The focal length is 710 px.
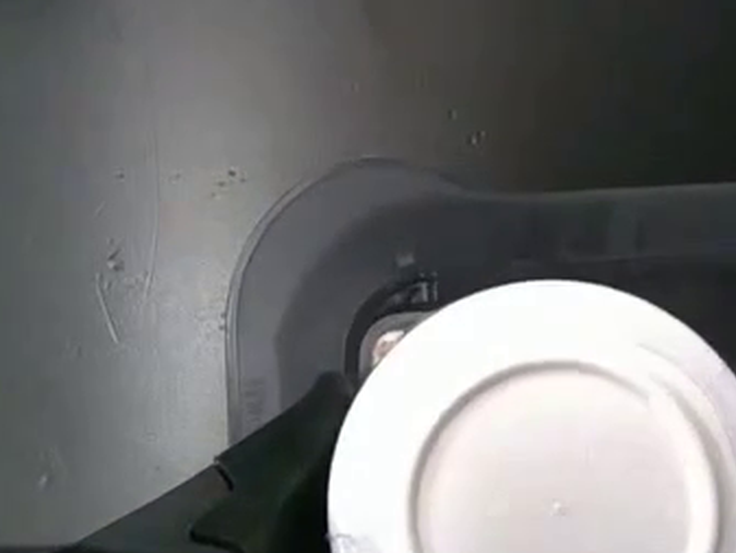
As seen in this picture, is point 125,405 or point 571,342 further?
point 125,405

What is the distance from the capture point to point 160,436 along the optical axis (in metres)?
0.190

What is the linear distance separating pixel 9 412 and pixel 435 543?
0.519 ft

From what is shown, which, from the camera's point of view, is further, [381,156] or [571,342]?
[381,156]

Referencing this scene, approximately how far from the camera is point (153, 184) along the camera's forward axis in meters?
0.195

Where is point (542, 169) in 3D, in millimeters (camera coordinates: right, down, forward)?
(48, -29, 190)

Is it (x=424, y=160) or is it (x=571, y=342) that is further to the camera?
(x=424, y=160)

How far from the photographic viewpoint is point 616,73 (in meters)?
0.192

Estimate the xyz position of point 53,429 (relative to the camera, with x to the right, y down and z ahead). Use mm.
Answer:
(-80, 39, 190)

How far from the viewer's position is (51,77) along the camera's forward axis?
0.200 metres

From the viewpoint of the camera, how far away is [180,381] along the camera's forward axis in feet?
0.625

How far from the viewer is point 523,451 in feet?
0.221

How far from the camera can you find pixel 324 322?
18.9 centimetres

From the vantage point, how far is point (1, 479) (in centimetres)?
18.9

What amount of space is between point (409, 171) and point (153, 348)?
0.082 metres

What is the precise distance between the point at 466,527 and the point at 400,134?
0.464 ft

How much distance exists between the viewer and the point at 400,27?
0.646ft

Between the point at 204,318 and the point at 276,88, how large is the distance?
0.065m

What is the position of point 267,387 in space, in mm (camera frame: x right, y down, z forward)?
(-26, 29, 188)

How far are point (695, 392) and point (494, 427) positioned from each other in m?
0.020

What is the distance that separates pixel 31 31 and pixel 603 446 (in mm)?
195
